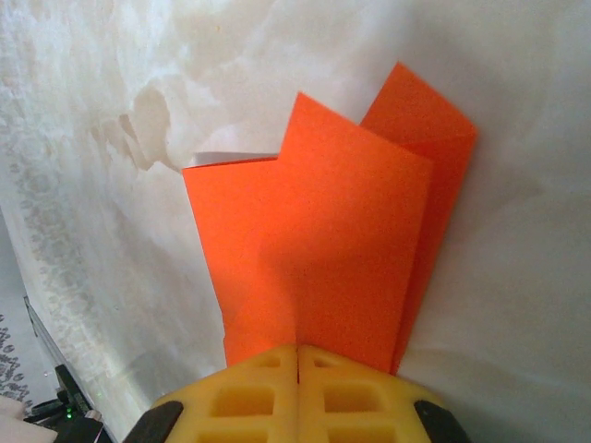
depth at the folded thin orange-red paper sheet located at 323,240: 7.5 cm
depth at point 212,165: 9.7 cm
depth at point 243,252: 9.7 cm
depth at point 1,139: 34.9 cm
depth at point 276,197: 8.1 cm
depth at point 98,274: 22.0 cm
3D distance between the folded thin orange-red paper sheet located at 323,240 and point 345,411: 3.5 cm
